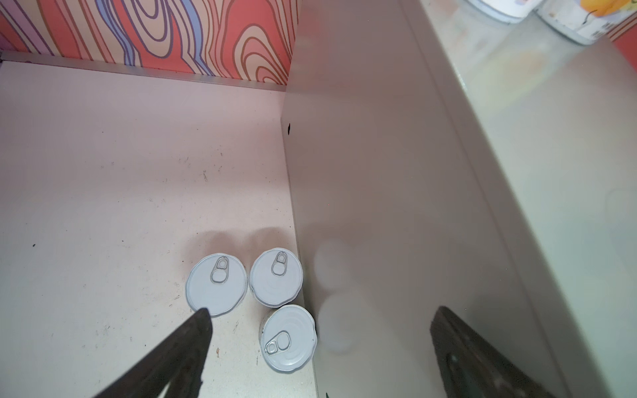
camera-to-spot at pixel (268, 291) distance - 12.1 in
the spot at pixel (268, 291) / the spot at pixel (575, 160) distance - 12.2 in
the spot at pixel (575, 160) observed depth - 3.8 in
